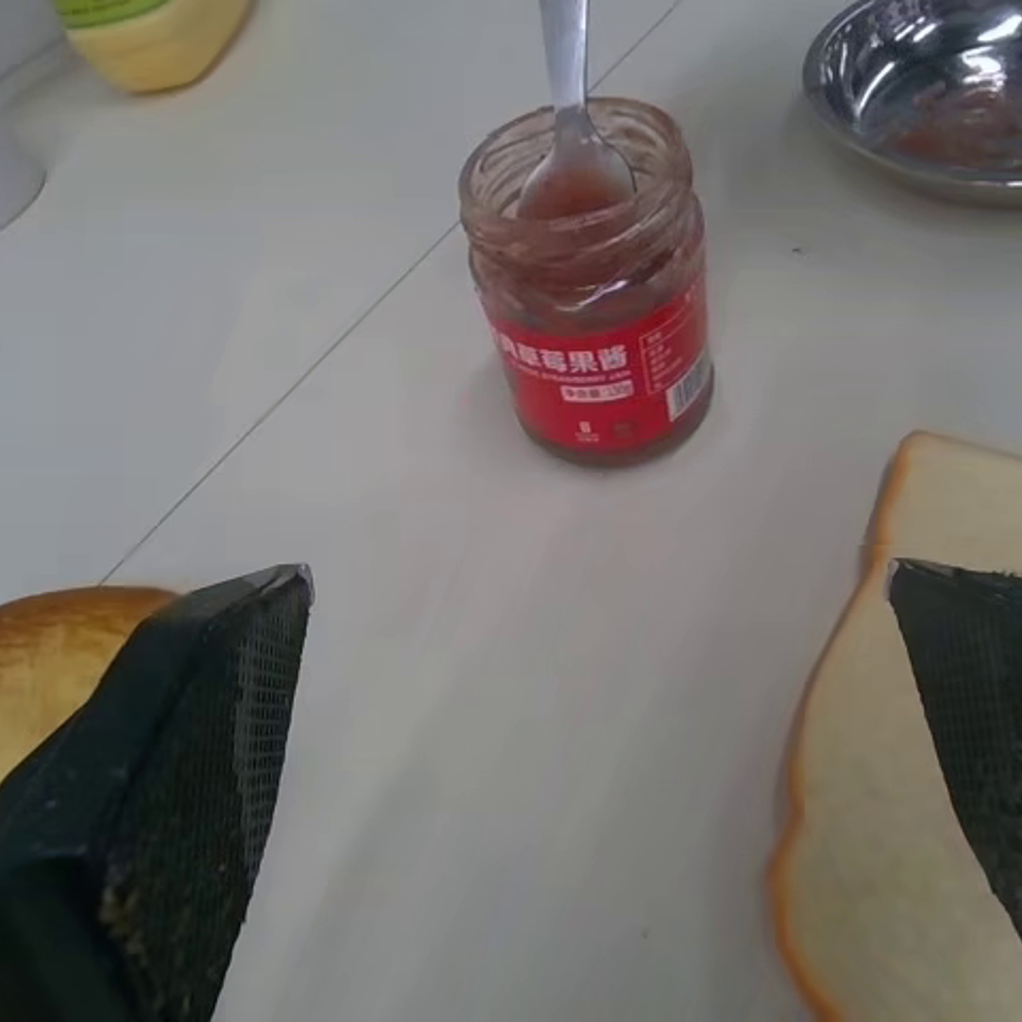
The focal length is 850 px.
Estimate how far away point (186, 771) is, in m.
0.07
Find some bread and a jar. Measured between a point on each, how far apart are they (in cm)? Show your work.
Bread: at (895, 927), depth ≈ 14.4 cm
Jar: at (590, 297), depth ≈ 18.6 cm
Difference in the image plane ≈ 13.0 cm
Depth difference = 18.6 - 14.4 = 4.2 cm
Distance = √(difference in the image plane² + depth difference²) = √(13.0² + 4.2²) = 13.7 cm
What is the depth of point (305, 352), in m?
0.29
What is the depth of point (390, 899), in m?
0.18
